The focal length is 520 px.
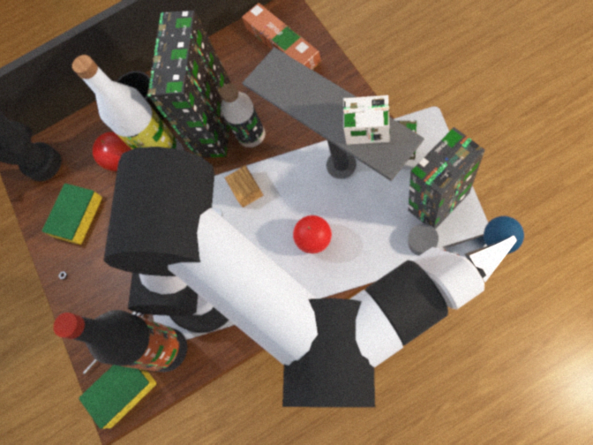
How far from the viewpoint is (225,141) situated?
1028 mm

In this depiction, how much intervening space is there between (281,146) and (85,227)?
1.339 ft

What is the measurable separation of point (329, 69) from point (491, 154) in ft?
2.90

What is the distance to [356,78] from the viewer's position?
3.418 ft

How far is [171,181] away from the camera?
0.50m

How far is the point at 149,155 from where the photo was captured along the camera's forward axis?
0.50 m

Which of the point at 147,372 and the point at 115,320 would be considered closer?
the point at 115,320

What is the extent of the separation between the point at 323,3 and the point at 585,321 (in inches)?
58.28

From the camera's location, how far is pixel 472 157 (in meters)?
0.76

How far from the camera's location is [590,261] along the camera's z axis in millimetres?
1545

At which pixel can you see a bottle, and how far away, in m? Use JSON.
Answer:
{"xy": [125, 109], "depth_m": 0.858}

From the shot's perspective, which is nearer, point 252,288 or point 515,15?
point 252,288

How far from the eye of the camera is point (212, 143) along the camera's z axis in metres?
0.98

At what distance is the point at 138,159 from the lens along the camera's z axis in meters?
0.50

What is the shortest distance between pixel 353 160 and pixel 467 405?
90.5 cm

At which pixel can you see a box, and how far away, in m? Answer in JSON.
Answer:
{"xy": [444, 177], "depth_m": 0.757}

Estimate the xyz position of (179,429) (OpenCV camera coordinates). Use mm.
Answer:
(-355, 629, 1602)

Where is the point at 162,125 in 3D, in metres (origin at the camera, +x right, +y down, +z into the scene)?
(-0.242, -0.176, 0.959)

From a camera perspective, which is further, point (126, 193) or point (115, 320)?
point (115, 320)
